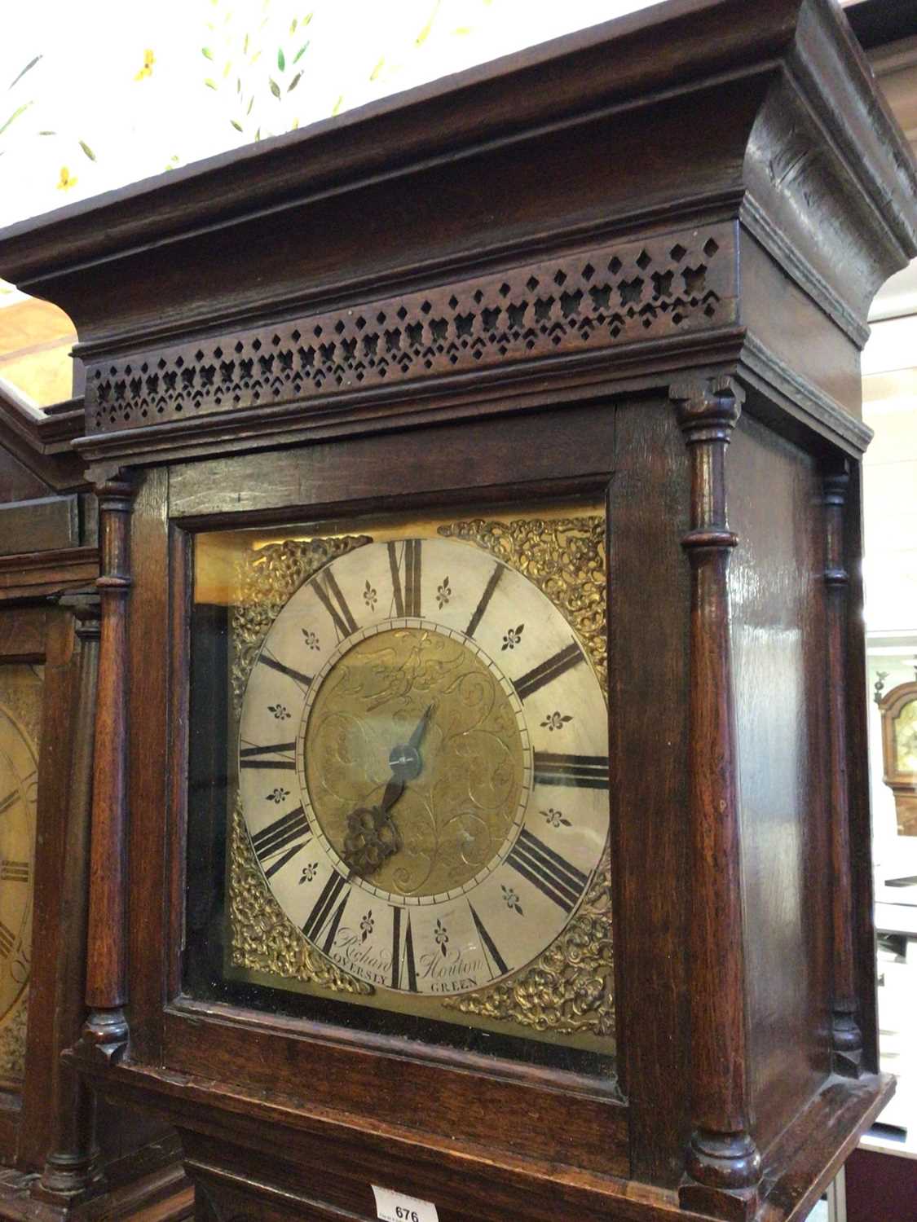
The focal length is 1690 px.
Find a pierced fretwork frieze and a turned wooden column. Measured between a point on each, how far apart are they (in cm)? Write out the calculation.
Pierced fretwork frieze: at (433, 331), depth ≈ 82.0 cm
Turned wooden column: at (839, 787), depth ≈ 88.6 cm
Difference across the image ≈ 31.1 cm
Depth difference = 88.6 - 82.0 = 6.6 cm
Distance = √(difference across the image² + depth difference²) = √(31.1² + 6.6²) = 31.8 cm
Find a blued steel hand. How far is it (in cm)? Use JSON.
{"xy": [378, 819], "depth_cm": 85.5}
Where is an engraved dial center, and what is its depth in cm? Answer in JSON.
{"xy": [421, 760], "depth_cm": 84.4}
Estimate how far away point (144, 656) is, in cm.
91.5
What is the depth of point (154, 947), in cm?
89.9
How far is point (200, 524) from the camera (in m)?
0.907
